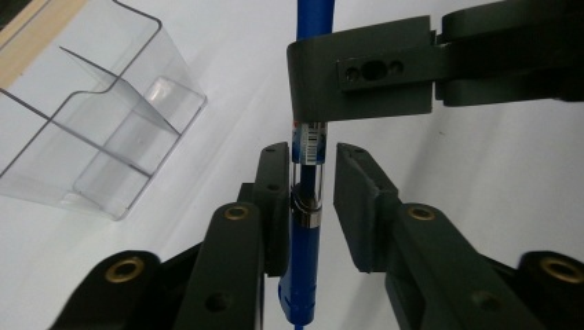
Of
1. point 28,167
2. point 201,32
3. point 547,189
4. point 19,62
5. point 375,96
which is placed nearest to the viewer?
point 375,96

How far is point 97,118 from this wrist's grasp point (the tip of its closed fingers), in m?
0.138

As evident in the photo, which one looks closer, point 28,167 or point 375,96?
point 375,96

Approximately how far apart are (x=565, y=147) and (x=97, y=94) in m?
0.323

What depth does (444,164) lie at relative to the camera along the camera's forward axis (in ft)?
0.751

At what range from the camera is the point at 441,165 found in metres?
0.229

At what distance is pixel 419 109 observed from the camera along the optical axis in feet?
0.259

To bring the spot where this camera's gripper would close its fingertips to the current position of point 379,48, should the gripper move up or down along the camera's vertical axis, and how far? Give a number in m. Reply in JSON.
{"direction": "up", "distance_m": 0.032}

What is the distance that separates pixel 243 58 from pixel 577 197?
286 mm

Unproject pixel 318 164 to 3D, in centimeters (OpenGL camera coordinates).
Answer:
(0.8, 0.0, -9.2)

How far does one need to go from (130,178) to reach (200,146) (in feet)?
0.190

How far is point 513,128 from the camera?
23.4 centimetres

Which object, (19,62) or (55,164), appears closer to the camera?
(55,164)

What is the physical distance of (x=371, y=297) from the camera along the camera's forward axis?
0.665 ft

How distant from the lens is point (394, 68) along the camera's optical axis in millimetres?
76

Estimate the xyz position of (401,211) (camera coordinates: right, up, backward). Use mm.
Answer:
(26, -11, -71)

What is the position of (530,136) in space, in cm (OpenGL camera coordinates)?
(18.6, 2.2, -23.1)

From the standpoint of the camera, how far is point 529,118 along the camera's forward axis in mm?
236

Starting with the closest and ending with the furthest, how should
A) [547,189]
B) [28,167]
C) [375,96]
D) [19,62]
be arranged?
[375,96], [28,167], [547,189], [19,62]

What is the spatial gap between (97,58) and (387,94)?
0.216m

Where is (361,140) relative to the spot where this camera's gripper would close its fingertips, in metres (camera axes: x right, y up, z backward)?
(0.046, 0.021, -0.129)

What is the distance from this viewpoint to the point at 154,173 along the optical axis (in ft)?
0.802

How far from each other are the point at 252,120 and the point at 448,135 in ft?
0.522

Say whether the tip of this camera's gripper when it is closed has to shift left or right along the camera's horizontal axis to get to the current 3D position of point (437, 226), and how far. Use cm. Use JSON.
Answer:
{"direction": "right", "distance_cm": 2.2}

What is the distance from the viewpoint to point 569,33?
5.3 cm

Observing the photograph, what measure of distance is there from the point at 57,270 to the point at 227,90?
195 mm

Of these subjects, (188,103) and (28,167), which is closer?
(28,167)
